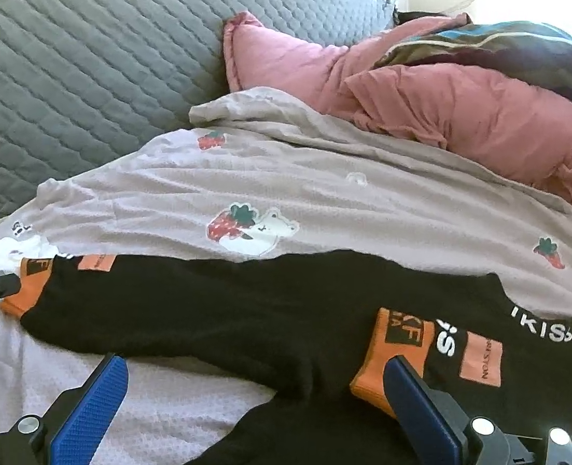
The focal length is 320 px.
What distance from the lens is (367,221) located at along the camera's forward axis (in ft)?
1.194

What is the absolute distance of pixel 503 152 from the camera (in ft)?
1.374

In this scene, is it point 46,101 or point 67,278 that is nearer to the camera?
point 67,278

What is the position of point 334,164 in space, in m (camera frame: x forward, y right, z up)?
(0.488, 0.076, 0.107)

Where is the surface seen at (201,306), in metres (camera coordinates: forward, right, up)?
(0.254, -0.070, -0.061)

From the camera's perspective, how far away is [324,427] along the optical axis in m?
0.174

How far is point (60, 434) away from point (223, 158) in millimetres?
464

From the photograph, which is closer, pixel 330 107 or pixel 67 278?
pixel 67 278

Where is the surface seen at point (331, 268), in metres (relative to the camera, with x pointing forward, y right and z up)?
(0.289, 0.042, -0.033)

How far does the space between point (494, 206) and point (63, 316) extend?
1.837 ft

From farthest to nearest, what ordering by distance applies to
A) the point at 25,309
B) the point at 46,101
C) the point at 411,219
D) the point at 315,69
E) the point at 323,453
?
the point at 315,69
the point at 46,101
the point at 411,219
the point at 25,309
the point at 323,453

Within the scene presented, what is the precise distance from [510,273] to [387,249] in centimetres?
15.6

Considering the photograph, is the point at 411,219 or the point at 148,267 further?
the point at 411,219

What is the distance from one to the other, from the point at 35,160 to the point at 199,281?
42.7cm

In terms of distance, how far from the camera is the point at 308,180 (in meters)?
0.429

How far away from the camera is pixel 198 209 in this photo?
14.99 inches

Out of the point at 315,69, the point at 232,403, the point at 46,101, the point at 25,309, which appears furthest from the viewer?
the point at 315,69

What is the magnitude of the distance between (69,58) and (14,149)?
19.6 cm

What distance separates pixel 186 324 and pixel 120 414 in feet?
0.301

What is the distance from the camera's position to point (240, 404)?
18.9cm

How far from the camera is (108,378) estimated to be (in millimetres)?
85

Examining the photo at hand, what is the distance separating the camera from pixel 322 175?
46.3cm

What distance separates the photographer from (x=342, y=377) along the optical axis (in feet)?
0.673
